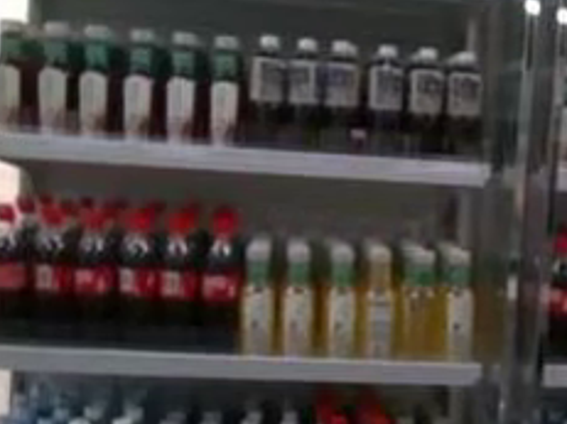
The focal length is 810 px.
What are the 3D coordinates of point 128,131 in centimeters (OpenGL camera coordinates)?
(-26.2, 13.7, -146.3)

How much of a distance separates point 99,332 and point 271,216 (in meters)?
0.462

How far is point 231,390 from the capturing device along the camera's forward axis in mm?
1659

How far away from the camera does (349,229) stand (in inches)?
68.84

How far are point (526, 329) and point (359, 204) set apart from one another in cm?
52.4

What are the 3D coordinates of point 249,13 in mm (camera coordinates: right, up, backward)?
(-62, 395, -1683)

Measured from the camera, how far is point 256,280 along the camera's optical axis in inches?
56.84

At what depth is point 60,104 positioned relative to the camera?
4.773 feet

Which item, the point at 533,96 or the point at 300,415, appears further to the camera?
the point at 300,415

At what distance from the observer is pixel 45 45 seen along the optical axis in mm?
1462

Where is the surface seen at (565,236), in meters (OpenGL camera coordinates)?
(0.534, -0.045, -1.479)

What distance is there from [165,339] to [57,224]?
273mm

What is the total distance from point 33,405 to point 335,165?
77.6 cm

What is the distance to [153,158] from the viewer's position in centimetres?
142.2

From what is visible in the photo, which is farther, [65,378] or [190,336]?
[65,378]

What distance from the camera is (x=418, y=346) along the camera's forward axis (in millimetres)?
1454

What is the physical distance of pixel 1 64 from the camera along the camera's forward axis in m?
1.447

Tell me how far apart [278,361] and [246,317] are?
3.90 inches

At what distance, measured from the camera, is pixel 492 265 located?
1.421 m

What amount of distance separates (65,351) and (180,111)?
1.484 feet

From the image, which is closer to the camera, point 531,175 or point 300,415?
point 531,175
